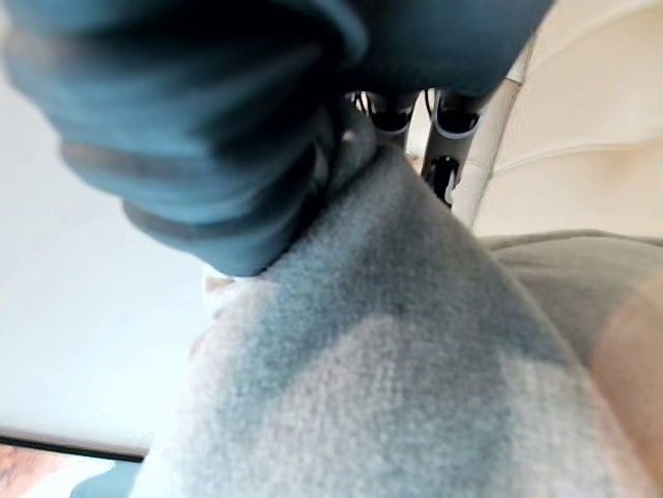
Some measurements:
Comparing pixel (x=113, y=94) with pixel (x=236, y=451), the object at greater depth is pixel (x=236, y=451).
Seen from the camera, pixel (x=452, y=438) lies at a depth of 68 mm.
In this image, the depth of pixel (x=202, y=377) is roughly 75 mm.
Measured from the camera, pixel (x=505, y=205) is 562 mm away.
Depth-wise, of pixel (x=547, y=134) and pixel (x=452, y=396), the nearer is pixel (x=452, y=396).
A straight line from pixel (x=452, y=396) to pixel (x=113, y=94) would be 81 mm long.
